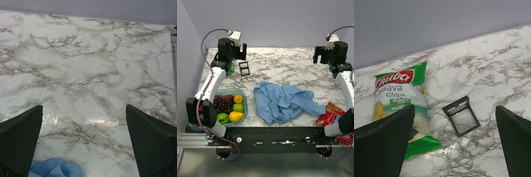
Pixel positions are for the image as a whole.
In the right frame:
How far is the green chips bag @ (397,92) laterally from where the fingertips are?

Left 149 mm

Tell me the along-axis distance from the gripper's tips to the green chips bag @ (397,92).

About 141 mm

